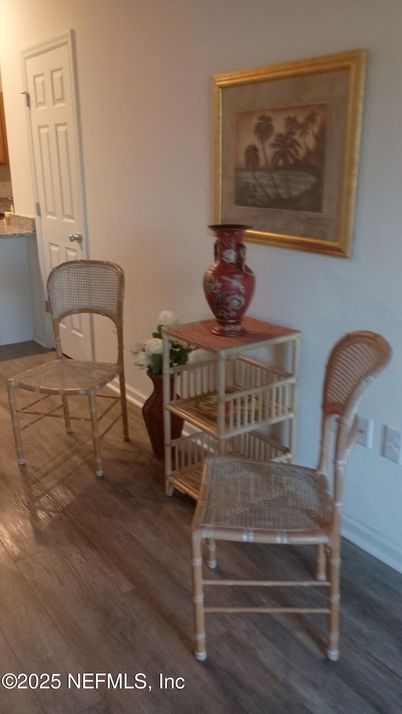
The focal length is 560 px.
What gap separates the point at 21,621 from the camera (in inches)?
70.6

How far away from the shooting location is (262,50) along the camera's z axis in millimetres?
2082

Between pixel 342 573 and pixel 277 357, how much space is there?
33.7 inches

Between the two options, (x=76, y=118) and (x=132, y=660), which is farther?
(x=76, y=118)

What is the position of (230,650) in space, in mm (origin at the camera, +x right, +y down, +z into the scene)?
(88, 882, 1669)

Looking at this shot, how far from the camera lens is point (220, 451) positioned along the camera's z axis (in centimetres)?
205

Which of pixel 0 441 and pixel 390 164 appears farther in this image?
pixel 0 441

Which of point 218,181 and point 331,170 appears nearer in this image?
point 331,170

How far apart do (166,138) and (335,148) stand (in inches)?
42.4

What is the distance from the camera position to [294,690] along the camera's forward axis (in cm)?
154

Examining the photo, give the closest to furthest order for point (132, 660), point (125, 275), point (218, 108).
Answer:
point (132, 660)
point (218, 108)
point (125, 275)

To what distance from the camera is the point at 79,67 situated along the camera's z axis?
3.21 m

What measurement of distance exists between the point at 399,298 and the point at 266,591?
42.6 inches

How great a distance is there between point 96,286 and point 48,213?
140 centimetres

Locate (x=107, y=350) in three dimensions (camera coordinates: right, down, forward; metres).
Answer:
(-0.60, -0.04, 3.58)

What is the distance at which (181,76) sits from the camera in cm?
251

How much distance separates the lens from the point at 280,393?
219 cm

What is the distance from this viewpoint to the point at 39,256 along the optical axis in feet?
13.9

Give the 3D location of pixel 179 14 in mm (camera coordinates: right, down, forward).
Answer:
(-93, -1508, 2451)

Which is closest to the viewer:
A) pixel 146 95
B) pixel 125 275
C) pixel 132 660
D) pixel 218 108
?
pixel 132 660

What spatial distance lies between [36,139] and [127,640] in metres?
3.35

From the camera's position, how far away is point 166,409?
2.33 m

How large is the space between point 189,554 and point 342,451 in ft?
2.95
